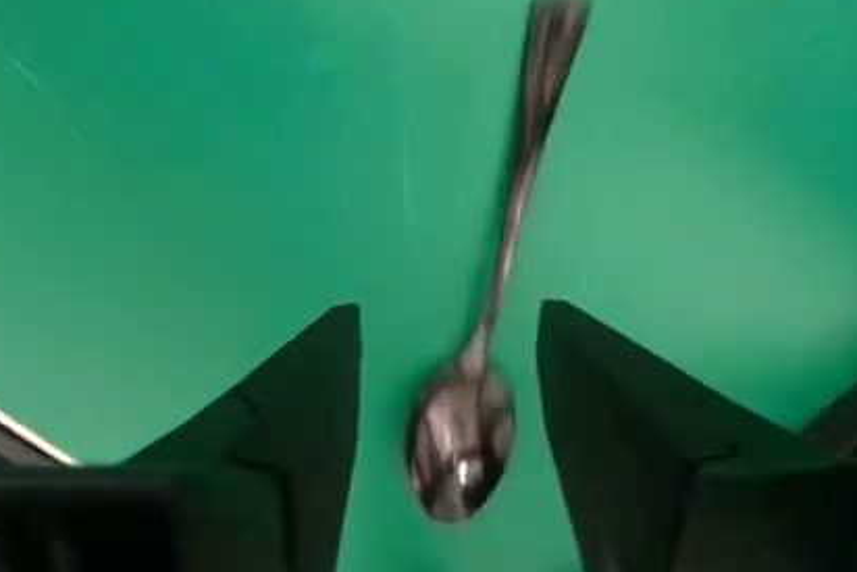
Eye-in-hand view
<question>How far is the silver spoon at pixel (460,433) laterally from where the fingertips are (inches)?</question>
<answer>right 0.8 in</answer>
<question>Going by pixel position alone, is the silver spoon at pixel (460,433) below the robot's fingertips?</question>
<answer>yes</answer>
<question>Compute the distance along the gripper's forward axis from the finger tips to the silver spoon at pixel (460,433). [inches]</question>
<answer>4.1 in</answer>
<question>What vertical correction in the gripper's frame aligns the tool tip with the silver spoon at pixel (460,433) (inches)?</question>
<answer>down 4.0 in</answer>
